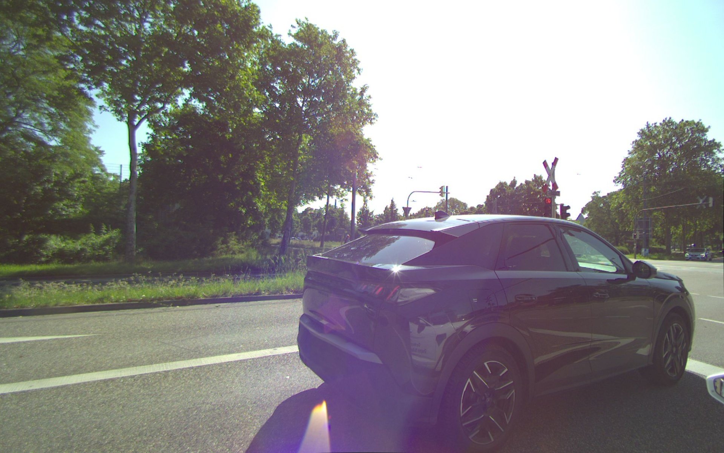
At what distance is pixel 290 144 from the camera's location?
19746 millimetres

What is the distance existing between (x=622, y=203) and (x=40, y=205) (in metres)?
63.2

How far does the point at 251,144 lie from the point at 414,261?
2574 cm

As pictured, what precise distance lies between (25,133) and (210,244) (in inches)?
384

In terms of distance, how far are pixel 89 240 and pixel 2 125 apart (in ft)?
29.1

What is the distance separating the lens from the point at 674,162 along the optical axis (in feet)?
160

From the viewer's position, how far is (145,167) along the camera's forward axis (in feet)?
92.6

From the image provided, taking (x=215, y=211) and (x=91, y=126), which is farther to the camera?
(x=215, y=211)

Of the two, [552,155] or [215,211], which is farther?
[215,211]

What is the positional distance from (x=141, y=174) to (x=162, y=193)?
309 cm

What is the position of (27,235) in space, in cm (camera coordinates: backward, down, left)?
(-1601, 28, 1455)

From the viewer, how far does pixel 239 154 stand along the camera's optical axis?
2361cm

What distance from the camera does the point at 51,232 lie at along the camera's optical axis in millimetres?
16442

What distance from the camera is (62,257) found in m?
16.1

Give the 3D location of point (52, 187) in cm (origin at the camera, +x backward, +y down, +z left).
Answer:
(-1643, -176, 1380)

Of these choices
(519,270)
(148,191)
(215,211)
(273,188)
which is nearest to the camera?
(519,270)

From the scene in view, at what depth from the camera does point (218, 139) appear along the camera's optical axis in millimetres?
25877

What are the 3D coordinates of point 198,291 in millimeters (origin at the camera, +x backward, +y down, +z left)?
(-7598, 1227, 3406)

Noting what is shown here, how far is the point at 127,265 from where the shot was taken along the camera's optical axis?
14237 millimetres

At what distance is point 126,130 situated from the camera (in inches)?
625

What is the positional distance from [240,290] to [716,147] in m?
64.4

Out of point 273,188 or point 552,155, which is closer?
point 552,155

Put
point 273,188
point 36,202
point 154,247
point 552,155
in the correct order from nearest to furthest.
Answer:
point 552,155 < point 36,202 < point 154,247 < point 273,188
